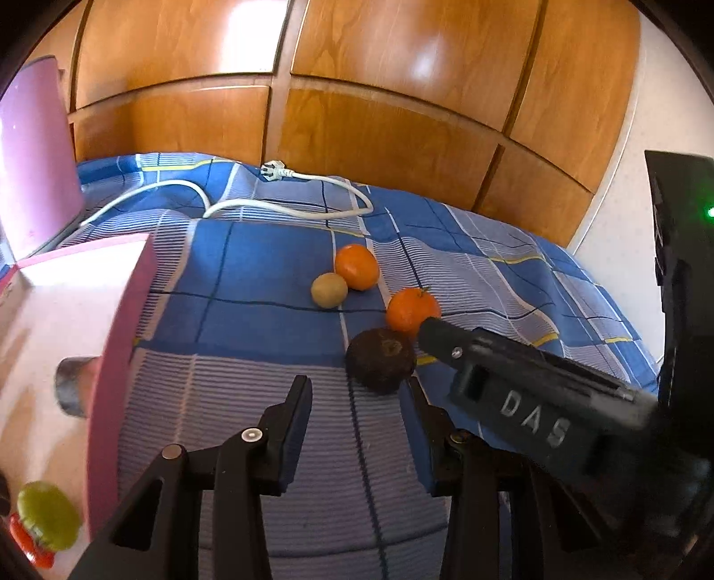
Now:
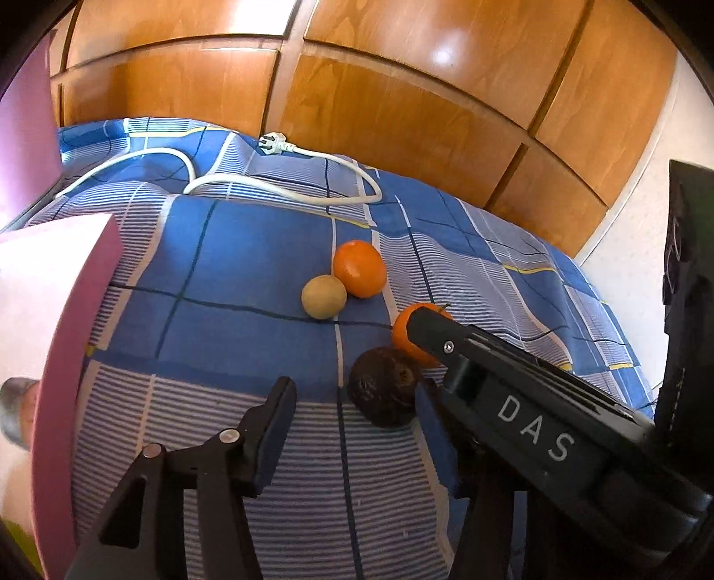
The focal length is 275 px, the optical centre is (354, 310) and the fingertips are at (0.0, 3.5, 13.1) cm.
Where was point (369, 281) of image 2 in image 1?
[365, 276]
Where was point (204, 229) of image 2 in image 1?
[225, 245]
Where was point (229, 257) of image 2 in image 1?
[248, 265]
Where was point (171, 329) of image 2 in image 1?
[206, 321]
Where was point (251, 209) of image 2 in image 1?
[262, 228]
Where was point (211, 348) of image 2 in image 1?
[241, 333]
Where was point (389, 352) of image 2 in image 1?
[383, 331]
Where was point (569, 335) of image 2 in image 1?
[556, 311]
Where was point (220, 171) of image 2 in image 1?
[230, 198]
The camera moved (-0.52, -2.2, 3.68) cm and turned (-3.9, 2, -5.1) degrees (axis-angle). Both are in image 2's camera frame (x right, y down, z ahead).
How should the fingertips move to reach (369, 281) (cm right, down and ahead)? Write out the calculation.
In image 1: (365, 276)
Lens distortion: small
Without the rotation = (365, 276) rotated by (3.9, -2, 5.1) degrees = (359, 258)
Parallax in y = 258 - 281 = -23 px
Pixels from centre = 258 - 310 = -52 px
Depth = (focal length · move down - pixels from centre · move ahead) / parallax = (275 · (-2.2) - (-52) · 3.68) / (-23) = (-605 - (-191.36)) / (-23) = -413.64 / (-23) = 18.0 cm
Right of the camera = (x - centre x) · depth / focal length = (369 - 354) · 18.0 / 275 = 1.0 cm
Down from the camera = (y - centre y) · depth / focal length = (281 - 310) · 18.0 / 275 = -1.9 cm
From the fingertips = (right, down, depth) - fingertips = (1.0, -1.9, 18.0) - (0.0, 3.5, 13.1) = (1.0, -5.4, 4.9) cm
Between the fingers? no
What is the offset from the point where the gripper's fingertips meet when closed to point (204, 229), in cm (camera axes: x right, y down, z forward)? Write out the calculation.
In image 1: (225, 245)
Lens distortion: too large to triangulate
Depth ≈ 16.3 cm
Right of the camera ≈ -10.4 cm
Down from the camera ≈ -5.6 cm
From the fingertips = (right, down, depth) - fingertips = (-10.4, -5.6, 16.3) - (0.0, 3.5, 13.1) = (-10.4, -9.1, 3.2) cm
Between the fingers? no
